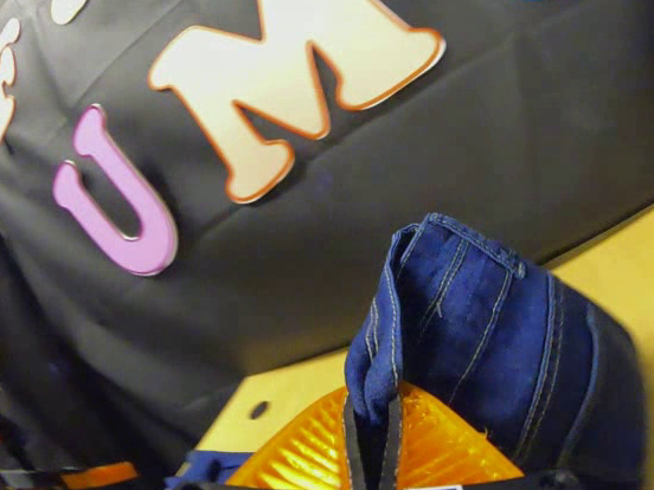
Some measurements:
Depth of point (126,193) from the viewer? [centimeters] about 64.9cm
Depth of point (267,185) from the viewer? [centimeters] about 56.5cm
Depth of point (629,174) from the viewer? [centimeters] about 40.4cm
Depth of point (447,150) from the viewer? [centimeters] about 46.9cm
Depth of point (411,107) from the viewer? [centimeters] about 46.0cm
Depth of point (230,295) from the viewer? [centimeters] about 67.1cm
